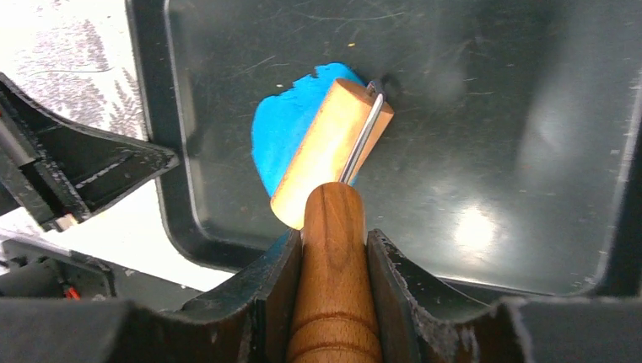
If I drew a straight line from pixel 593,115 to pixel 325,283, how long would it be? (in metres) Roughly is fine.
Straight line: 0.19 m.
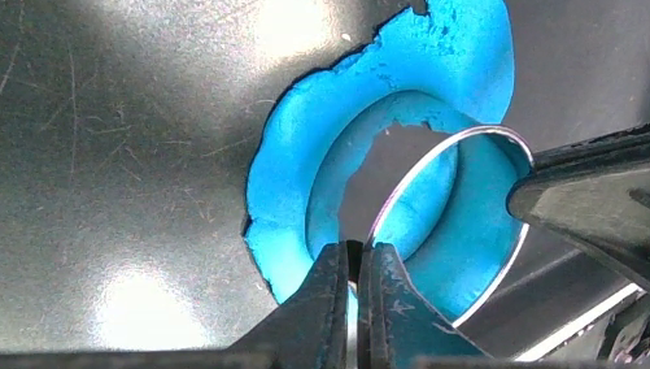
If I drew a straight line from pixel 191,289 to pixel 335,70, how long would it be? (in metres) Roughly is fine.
Straight line: 0.07 m.
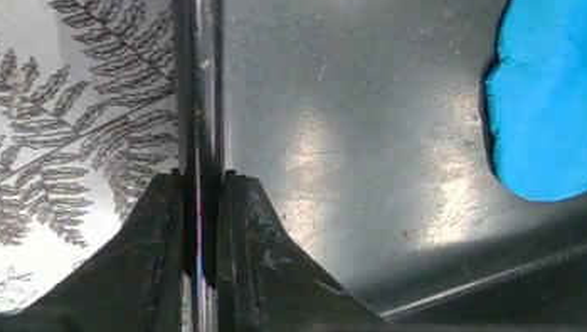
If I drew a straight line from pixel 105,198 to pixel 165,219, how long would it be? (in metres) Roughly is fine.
Straight line: 0.05 m.
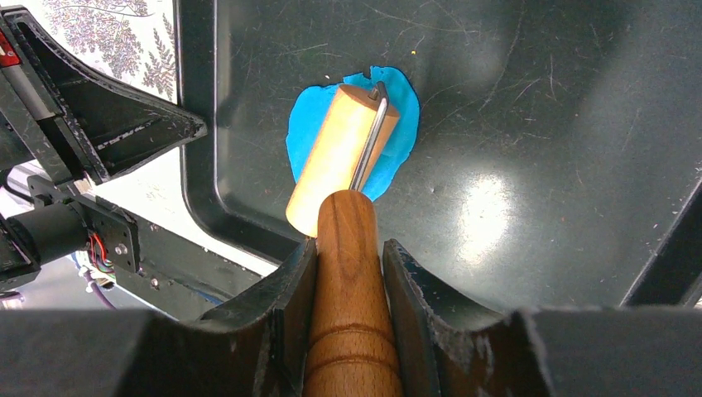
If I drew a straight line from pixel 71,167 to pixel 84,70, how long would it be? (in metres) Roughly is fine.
Straight line: 0.06 m.
